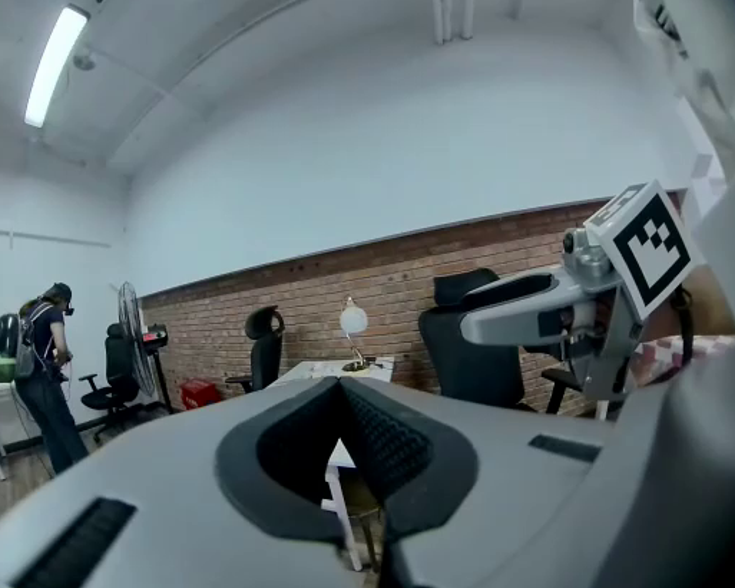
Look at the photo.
Is it the surface at [141, 281] or the surface at [420, 116] that's closer to the camera? Format: JSON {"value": "surface at [420, 116]"}
What distance is the surface at [171, 336] from the camera at, in inches? Format: JSON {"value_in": 68.3}
Could you check if the surface at [442, 255] is closer to the camera than 30 inches? Format: JSON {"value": false}
Distance of the surface at [466, 245] from the lens, in inches? Format: JSON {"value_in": 46.2}
